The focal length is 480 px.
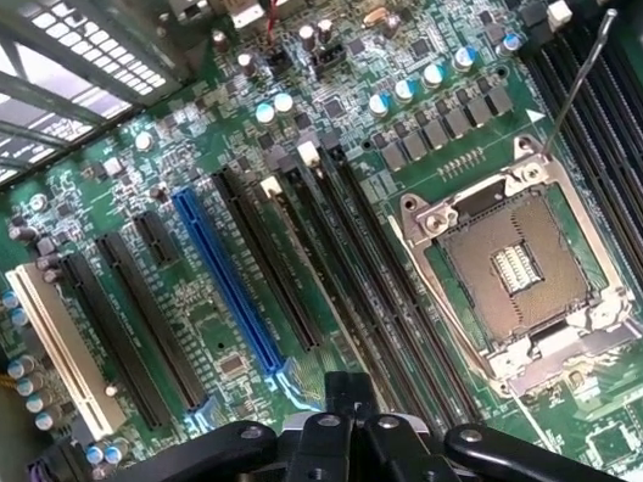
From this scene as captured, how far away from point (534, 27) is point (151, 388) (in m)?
0.23

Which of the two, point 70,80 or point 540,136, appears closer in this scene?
point 70,80

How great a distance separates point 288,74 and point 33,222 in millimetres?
138

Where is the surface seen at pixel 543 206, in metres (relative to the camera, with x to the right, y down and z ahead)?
(0.098, -0.015, 0.212)

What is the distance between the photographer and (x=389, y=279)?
0.709 feet

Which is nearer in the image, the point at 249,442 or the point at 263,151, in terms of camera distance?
the point at 249,442

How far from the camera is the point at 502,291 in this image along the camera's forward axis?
0.21 meters

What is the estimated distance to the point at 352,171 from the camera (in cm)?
21.1

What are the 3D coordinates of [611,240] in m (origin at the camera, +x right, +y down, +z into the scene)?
(0.129, 0.000, 0.214)

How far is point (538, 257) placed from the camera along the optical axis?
0.21 meters

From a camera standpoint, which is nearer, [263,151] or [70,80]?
[70,80]

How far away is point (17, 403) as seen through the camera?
0.22 meters

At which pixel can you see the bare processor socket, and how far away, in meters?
[513,263], 0.214 meters

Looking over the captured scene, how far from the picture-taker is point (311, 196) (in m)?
0.21

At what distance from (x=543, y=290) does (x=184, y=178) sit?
0.17 meters

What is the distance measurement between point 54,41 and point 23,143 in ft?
0.23

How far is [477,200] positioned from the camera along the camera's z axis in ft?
0.70

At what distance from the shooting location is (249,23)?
0.20m
